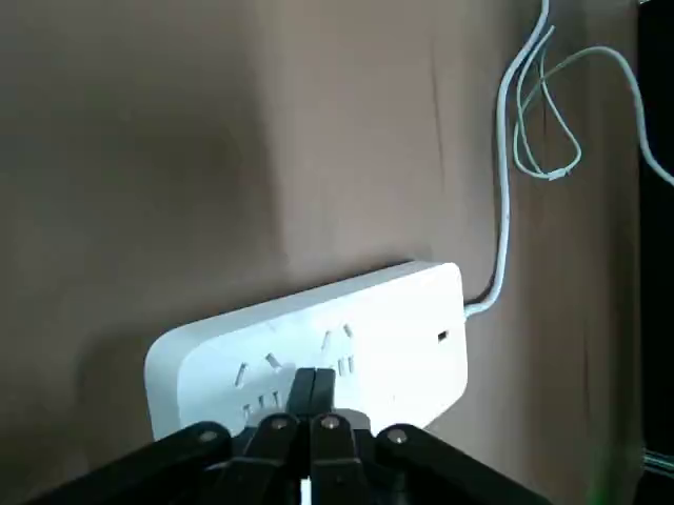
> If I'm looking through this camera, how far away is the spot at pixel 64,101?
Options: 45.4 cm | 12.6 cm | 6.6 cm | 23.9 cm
12.6 cm
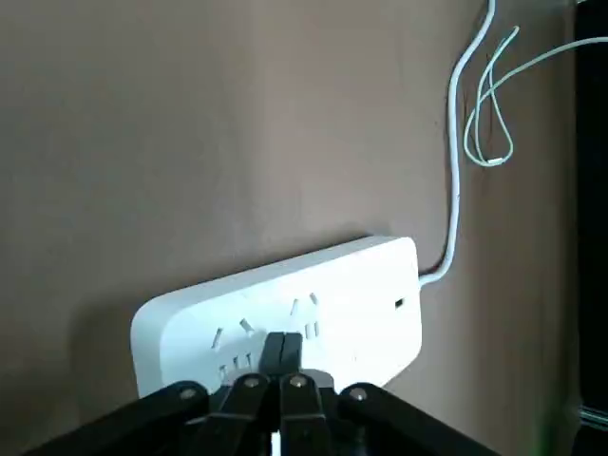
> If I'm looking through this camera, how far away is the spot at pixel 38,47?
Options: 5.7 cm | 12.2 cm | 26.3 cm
12.2 cm
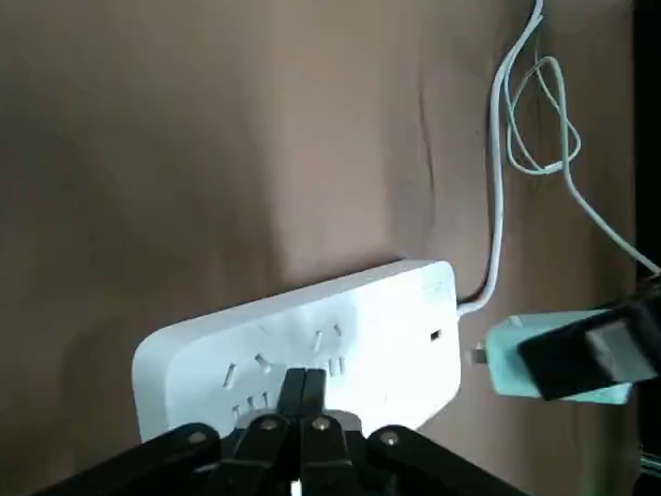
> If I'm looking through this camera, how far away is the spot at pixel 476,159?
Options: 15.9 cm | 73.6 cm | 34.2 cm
34.2 cm
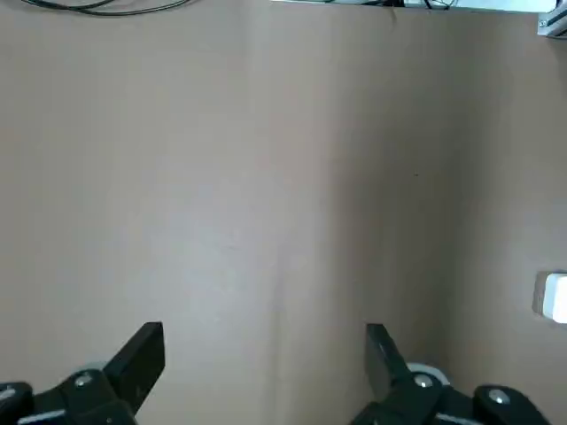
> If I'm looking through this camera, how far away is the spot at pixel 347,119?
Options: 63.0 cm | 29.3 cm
63.0 cm
